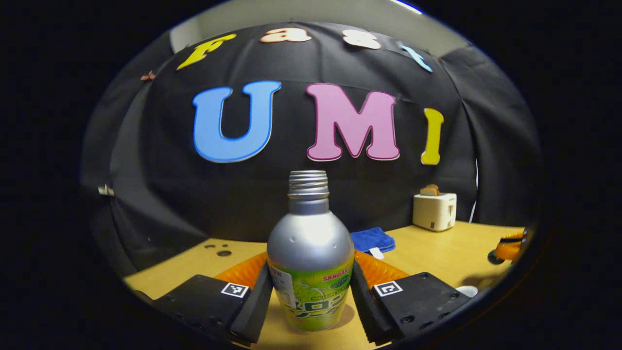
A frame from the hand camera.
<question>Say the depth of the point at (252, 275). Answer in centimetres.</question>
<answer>8.4 cm</answer>
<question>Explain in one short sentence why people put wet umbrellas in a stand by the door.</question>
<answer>It keeps the water from dripping all over the floor.</answer>
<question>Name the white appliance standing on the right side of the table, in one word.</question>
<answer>Toaster</answer>
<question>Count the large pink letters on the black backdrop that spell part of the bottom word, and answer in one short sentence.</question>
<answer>There is one large pink letter in the bottom word.</answer>
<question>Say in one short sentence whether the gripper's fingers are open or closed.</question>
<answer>The gripper is open, with its two fingers apart on either side of an object.</answer>
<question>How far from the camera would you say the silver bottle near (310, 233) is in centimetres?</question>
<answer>8.6 cm</answer>
